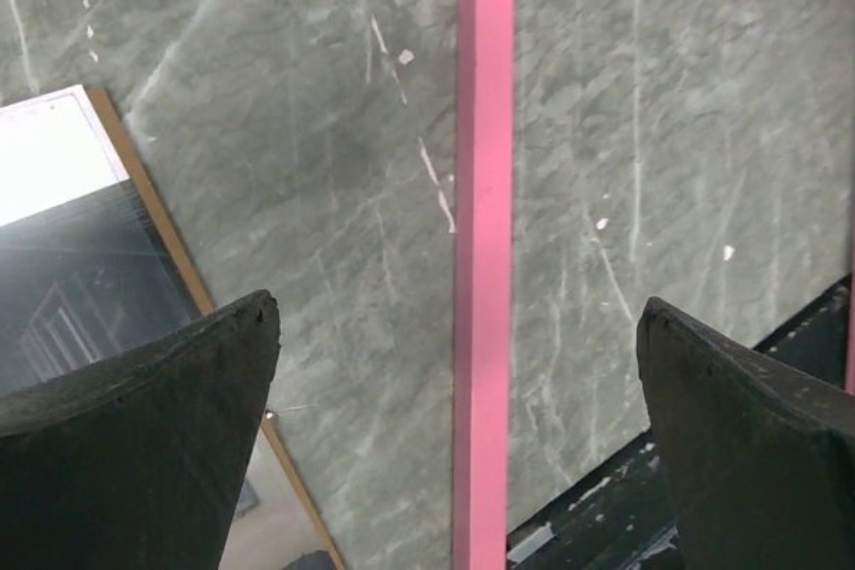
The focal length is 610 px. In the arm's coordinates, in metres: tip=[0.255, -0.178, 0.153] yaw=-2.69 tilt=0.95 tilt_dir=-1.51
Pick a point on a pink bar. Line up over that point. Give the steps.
Pink bar: at (494, 202)
Spot straight below the gripper: (318, 261)
Offset right in the picture ≈ 0.078 m
Offset up in the picture ≈ 0.028 m
Picture right, in the arm's axes = (cos(yaw), sin(yaw)) = (cos(-2.69), sin(-2.69)) = (-0.900, -0.436)
Picture up, in the arm's axes = (-sin(yaw), cos(yaw)) = (0.436, -0.900)
Move = offset right × picture right + offset up × picture up = 0.078 × (-0.900, -0.436) + 0.028 × (0.436, -0.900) = (-0.058, -0.059) m
Goal = tip + move = (0.255, -0.178) + (-0.058, -0.059) = (0.197, -0.237) m
Distance to move = √((-0.058)² + (-0.059)²) = 0.083 m
Lined up to begin with (within 0.02 m)? 0.083 ≥ 0.02, so no
